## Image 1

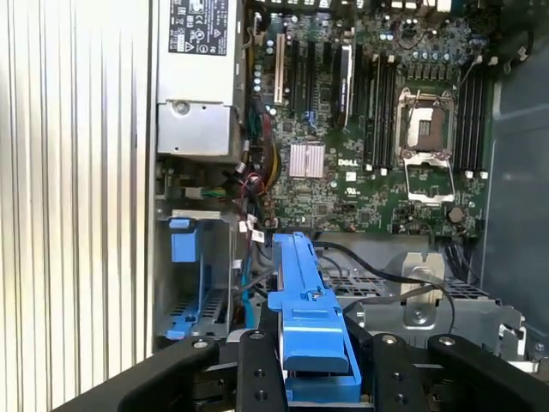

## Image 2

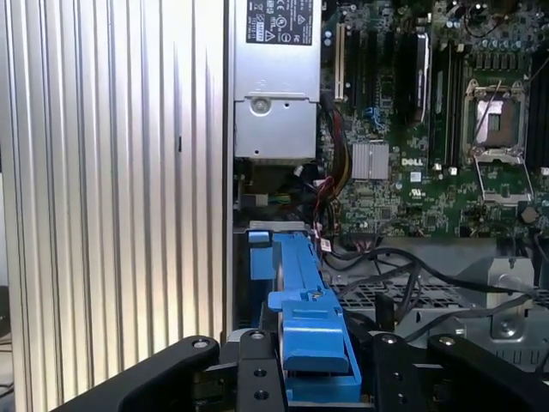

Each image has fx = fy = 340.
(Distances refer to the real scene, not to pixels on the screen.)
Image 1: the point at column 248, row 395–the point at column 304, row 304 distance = 0.06 m
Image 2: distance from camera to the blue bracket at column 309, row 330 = 0.11 m
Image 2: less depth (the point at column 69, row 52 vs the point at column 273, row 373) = The point at column 273, row 373
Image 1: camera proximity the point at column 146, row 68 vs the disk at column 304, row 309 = The disk at column 304, row 309
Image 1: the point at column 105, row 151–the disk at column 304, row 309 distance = 0.26 m
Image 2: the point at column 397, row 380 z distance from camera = 0.08 m
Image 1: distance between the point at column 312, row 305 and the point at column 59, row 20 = 0.35 m
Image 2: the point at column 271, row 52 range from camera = 0.26 m
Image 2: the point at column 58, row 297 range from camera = 0.46 m
